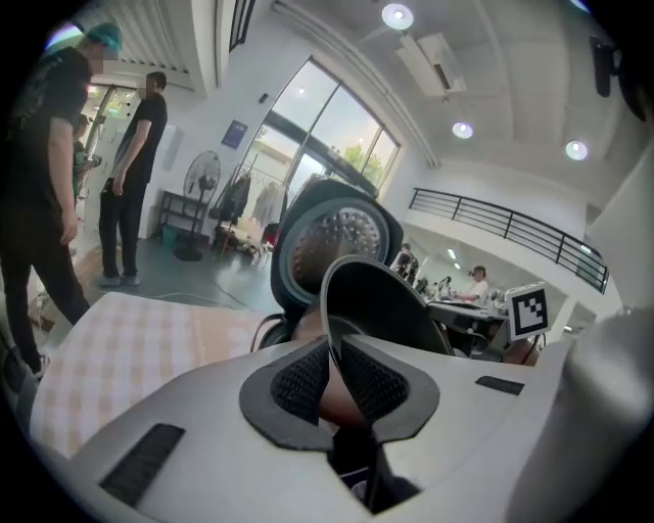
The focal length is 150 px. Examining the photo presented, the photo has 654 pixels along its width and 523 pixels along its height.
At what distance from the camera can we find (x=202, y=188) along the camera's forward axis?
5.076ft

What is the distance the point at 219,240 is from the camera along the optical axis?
7.574 feet

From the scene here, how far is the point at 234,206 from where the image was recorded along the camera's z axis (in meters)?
2.151

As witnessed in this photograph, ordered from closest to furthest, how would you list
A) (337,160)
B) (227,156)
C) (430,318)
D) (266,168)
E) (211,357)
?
(430,318)
(211,357)
(227,156)
(266,168)
(337,160)

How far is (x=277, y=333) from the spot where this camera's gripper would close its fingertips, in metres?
0.212

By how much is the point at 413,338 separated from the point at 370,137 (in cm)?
493.4

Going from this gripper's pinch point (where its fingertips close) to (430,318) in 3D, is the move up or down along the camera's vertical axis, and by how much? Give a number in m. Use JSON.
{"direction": "down", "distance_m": 0.046}

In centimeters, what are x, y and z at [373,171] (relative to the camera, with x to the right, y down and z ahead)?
(117.3, -264.4, 415.0)

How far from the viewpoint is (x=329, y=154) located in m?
3.201

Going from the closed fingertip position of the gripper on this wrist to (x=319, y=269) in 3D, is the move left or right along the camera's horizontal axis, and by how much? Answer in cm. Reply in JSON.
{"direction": "left", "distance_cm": 3.5}

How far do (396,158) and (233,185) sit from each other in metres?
4.594

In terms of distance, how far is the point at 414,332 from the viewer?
24.2 centimetres

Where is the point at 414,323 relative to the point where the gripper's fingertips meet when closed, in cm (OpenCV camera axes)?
(13.5, 5.9, 13.6)

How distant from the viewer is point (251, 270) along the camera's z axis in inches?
92.27

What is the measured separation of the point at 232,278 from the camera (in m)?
1.887

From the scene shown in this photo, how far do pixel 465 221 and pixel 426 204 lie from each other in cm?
138.5

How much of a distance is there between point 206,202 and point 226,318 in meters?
2.704

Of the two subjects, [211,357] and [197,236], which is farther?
[197,236]

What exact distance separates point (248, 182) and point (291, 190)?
44.54 inches

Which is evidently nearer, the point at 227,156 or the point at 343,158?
the point at 227,156

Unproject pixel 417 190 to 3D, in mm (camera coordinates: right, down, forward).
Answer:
(2985, -2496, 4882)

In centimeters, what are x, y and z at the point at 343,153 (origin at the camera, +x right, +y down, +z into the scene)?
(24.8, -264.1, 339.4)

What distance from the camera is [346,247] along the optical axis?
0.292m

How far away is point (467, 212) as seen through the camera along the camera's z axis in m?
3.563

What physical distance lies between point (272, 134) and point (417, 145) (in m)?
4.518

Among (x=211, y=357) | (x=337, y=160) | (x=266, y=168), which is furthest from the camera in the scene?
(x=337, y=160)

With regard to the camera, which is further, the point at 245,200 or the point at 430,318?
the point at 245,200
